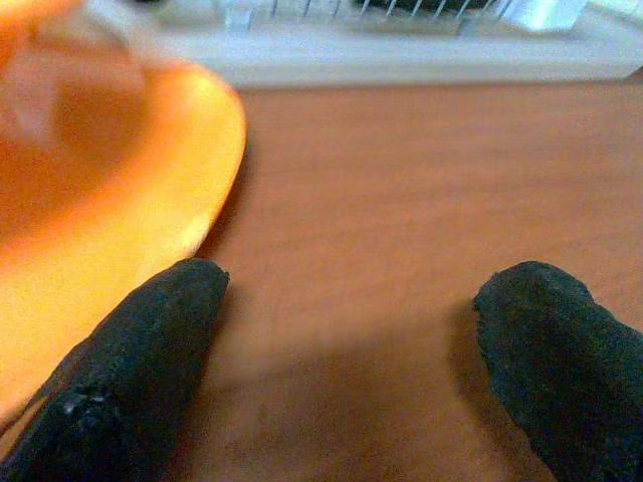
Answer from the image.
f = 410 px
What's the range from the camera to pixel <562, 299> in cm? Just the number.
7.6
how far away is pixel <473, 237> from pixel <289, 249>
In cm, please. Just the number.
6.8
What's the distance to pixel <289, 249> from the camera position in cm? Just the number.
13.2
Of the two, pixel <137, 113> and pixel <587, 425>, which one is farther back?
pixel <137, 113>
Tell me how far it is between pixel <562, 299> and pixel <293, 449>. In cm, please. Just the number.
6.4
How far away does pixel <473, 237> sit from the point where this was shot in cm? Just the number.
14.8
